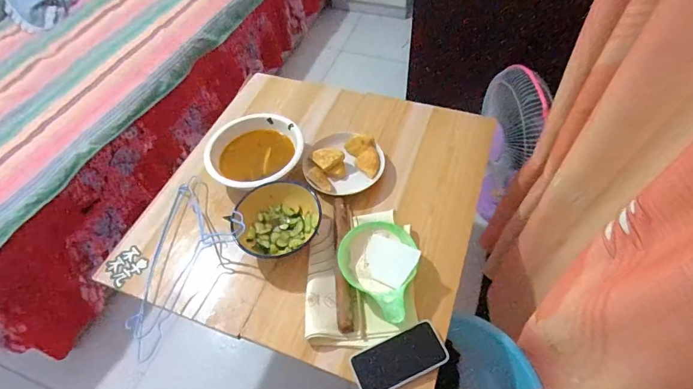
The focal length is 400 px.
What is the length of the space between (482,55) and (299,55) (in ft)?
3.488

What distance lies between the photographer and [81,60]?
1.340 metres

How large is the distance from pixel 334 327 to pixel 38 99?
1.176m

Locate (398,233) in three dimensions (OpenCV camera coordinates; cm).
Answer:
(10.2, 7.6, 78.1)

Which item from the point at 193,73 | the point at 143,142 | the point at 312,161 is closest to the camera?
the point at 312,161

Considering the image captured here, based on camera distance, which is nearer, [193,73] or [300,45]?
[193,73]

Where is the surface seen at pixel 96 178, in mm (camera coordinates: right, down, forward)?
(-728, -48, 1174)

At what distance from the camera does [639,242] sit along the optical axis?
1.290 feet

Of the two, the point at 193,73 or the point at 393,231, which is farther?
the point at 193,73

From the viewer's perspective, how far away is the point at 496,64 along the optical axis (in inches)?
49.80

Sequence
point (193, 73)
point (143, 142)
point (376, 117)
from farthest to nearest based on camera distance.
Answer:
point (193, 73)
point (143, 142)
point (376, 117)

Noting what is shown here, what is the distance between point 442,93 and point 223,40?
33.10 inches

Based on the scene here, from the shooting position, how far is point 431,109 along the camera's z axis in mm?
1023

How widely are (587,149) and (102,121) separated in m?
1.227

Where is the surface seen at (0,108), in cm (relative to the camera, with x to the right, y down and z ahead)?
(-102.2, -25.6, 118.8)

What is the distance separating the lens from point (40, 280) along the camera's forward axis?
3.533ft

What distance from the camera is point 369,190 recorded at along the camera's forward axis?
0.915 m

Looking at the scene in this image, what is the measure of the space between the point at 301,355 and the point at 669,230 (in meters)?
0.561

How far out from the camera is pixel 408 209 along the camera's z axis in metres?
0.860

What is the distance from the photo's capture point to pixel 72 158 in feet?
3.619

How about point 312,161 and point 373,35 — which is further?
point 373,35

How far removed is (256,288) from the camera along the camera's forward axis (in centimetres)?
79.4

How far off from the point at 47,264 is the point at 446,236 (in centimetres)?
105.0
